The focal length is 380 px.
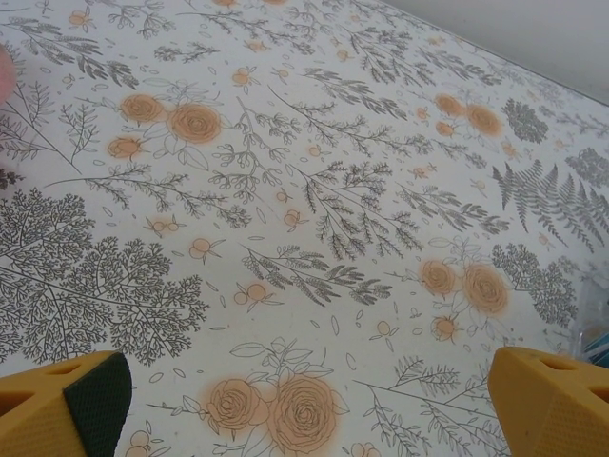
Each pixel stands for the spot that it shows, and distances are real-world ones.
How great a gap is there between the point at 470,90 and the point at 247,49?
24.5cm

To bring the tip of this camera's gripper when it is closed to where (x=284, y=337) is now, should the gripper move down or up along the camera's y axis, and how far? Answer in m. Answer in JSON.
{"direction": "down", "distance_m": 0.034}

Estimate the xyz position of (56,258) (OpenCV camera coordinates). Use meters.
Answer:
(-0.145, 0.018, 0.221)

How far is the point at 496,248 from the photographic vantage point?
31.7 centimetres

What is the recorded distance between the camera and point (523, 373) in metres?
0.079

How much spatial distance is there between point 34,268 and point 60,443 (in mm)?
183

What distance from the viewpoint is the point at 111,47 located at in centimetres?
30.3

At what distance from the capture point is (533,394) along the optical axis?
7.6 cm

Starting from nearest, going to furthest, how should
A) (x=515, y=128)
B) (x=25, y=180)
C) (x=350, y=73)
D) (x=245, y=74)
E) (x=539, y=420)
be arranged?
(x=539, y=420) → (x=25, y=180) → (x=245, y=74) → (x=350, y=73) → (x=515, y=128)

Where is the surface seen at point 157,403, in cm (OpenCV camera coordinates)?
(-7.8, 9.5, 20.2)

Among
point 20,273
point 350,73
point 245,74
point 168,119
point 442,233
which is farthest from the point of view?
point 350,73

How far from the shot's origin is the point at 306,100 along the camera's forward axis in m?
0.335

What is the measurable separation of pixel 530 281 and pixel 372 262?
0.473ft

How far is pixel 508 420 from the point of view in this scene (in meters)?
0.086

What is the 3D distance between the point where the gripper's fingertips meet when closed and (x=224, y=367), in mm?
141

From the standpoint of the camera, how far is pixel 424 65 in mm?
408

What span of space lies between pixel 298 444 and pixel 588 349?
229mm

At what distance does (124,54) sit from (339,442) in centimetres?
32.6

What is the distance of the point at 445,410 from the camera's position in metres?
0.242

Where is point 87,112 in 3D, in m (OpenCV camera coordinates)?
(-0.155, -0.084, 0.270)

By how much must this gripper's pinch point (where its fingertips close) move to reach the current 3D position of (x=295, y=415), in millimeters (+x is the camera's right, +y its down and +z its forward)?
(-5, 74, 124)

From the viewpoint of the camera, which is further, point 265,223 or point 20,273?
point 265,223

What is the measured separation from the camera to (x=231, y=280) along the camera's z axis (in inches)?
9.58

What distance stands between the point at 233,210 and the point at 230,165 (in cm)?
3.9

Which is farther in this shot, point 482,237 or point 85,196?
point 482,237

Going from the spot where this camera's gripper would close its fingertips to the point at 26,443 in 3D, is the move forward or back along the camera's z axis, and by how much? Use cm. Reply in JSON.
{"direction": "back", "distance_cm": 3.2}

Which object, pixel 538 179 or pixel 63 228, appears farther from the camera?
pixel 538 179
